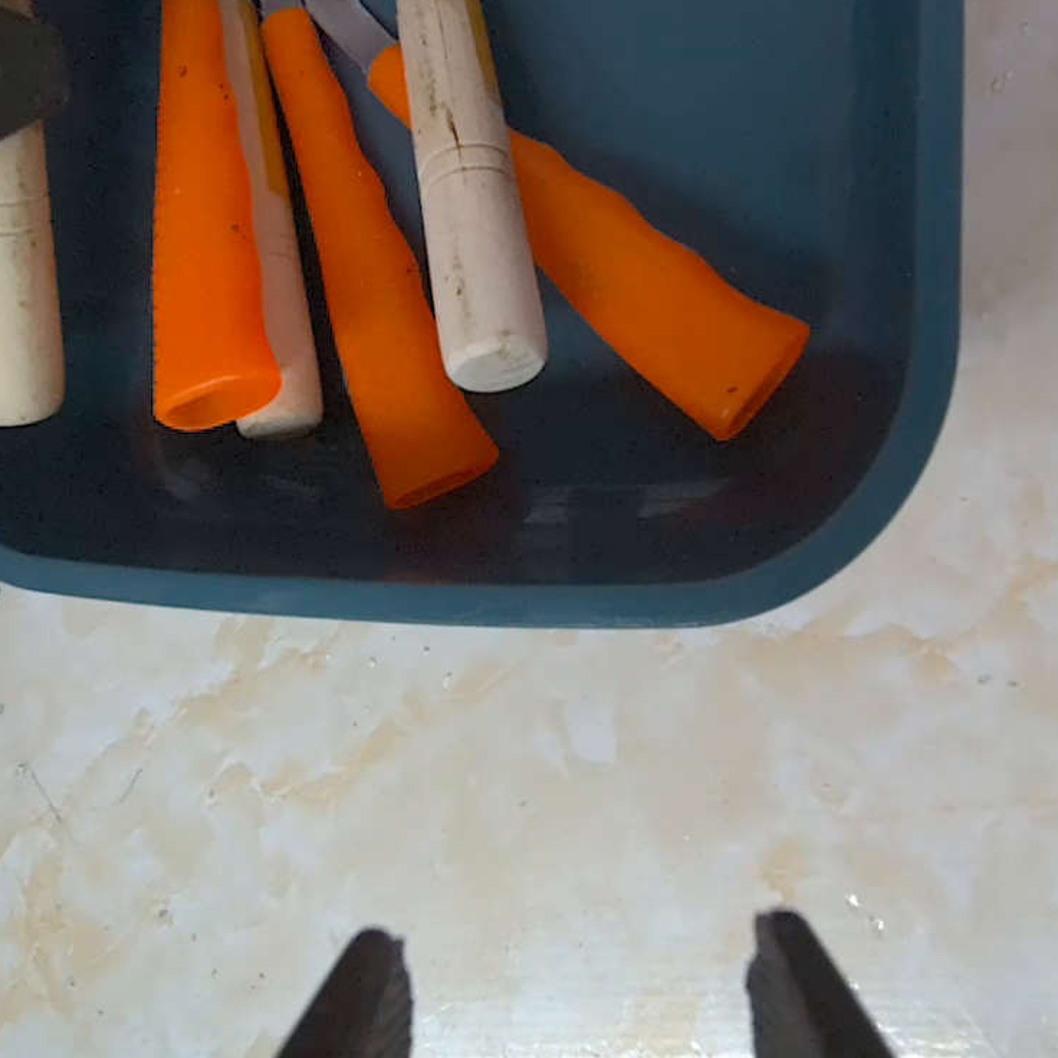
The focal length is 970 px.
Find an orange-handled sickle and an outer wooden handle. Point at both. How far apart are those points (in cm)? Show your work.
Orange-handled sickle: pixel (715, 350), depth ≈ 22.9 cm
Outer wooden handle: pixel (475, 230), depth ≈ 22.5 cm
Offset across the image ≈ 6.2 cm
Depth offset = 22.9 − 22.5 = 0.4 cm
Straight-line distance = √(offset across the image² + depth offset²) = √(6.2² + 0.4²) = 6.2 cm
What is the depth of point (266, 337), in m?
0.242
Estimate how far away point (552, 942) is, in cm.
25.6
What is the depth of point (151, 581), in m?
0.218
